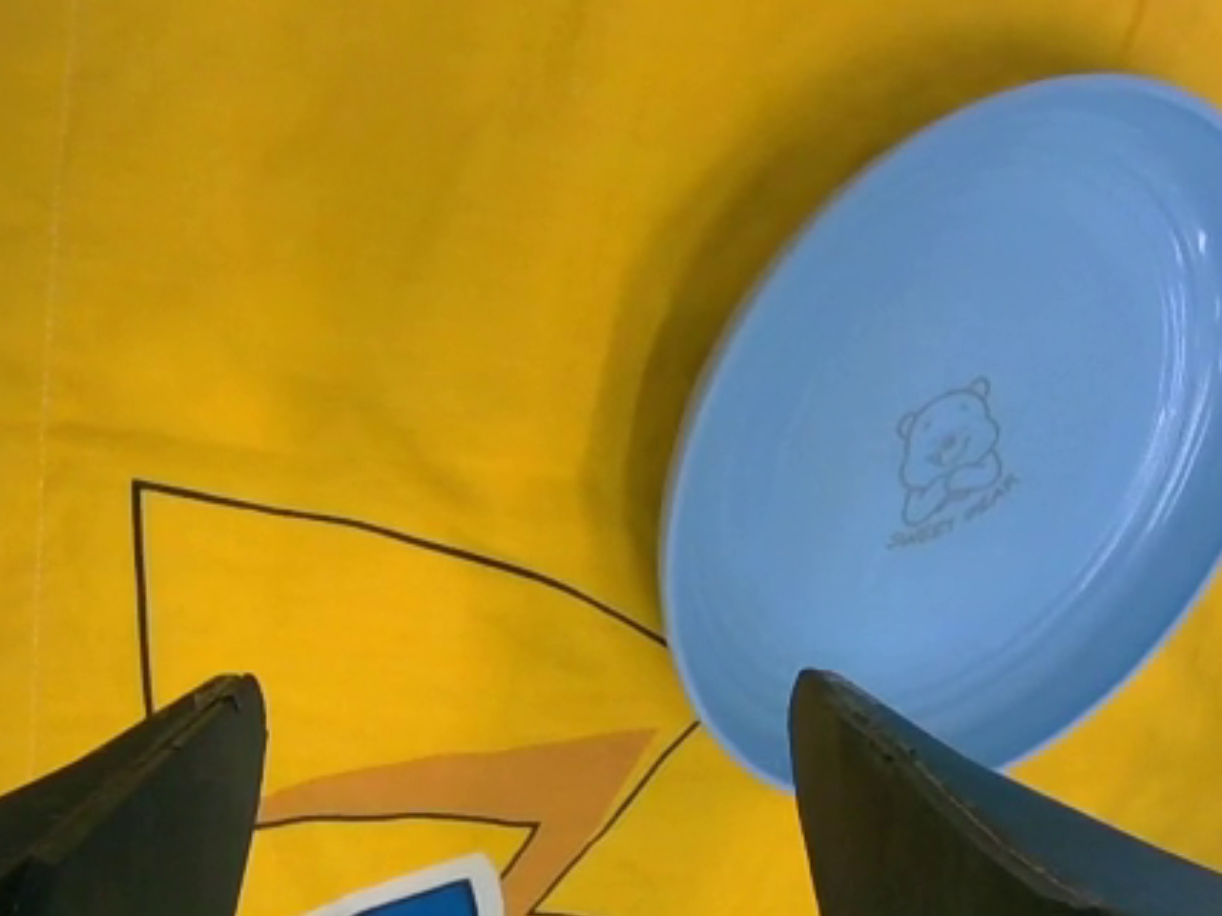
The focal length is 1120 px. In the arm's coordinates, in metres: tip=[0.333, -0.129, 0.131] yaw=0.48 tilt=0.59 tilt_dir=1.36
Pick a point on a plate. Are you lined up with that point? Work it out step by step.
Plate: pixel (988, 413)
Going straight down, the gripper lands at: (326, 447)
Offset right in the image ≈ 0.183 m
Offset up in the image ≈ -0.014 m (measured parallel to the ground, though from here the point appears above the landing spot)
Image right, in the arm's axes = (cos(yaw), sin(yaw)) = (cos(0.48), sin(0.48)) = (0.887, 0.462)
Image up, in the arm's axes = (-sin(yaw), cos(yaw)) = (-0.462, 0.887)
Move = offset right * image right + offset up * image up = 0.183 * (0.887, 0.462) + (-0.014) * (-0.462, 0.887) = (0.169, 0.072) m
Target = tip + move = (0.333, -0.129) + (0.169, 0.072) = (0.502, -0.057) m
Length of the move = sqrt(0.169^2 + 0.072^2) = 0.184 m
Lined up (within 0.02 m)? 0.184 >= 0.02, so no
